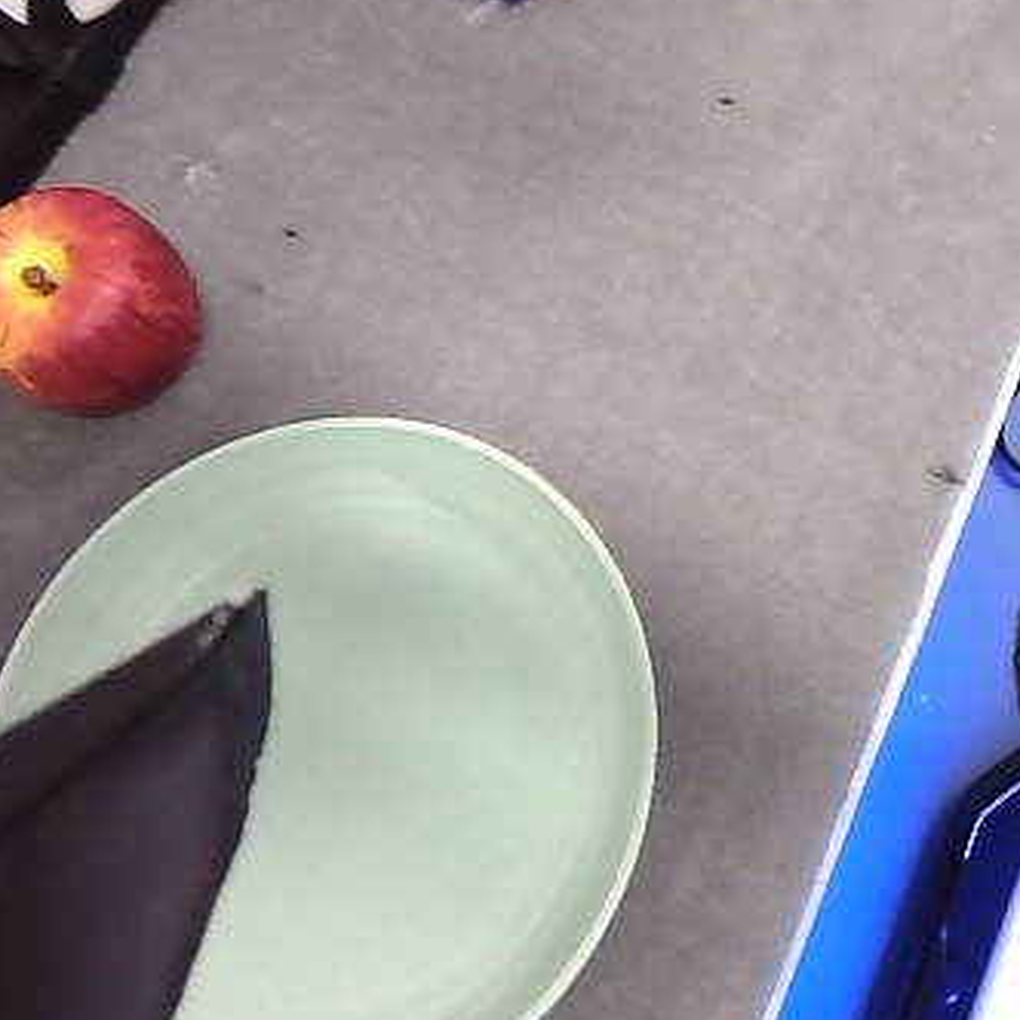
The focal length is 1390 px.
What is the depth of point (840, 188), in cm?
49.7
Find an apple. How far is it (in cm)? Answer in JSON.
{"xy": [69, 299], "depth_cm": 43.3}
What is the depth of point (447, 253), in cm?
50.2
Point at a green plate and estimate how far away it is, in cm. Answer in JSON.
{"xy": [453, 794], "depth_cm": 41.5}
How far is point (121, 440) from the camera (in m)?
0.484
